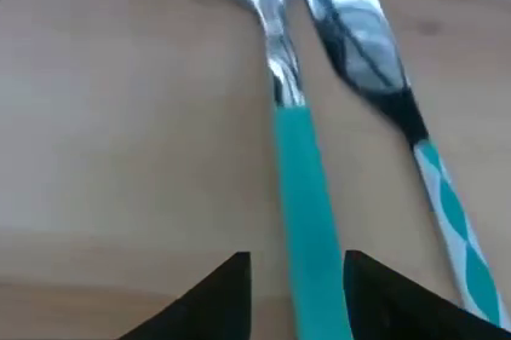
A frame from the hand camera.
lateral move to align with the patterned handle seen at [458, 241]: right by 58 millimeters
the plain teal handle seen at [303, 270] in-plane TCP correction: right by 1 millimeter, down by 8 millimeters
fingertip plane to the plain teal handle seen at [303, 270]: 13 millimeters
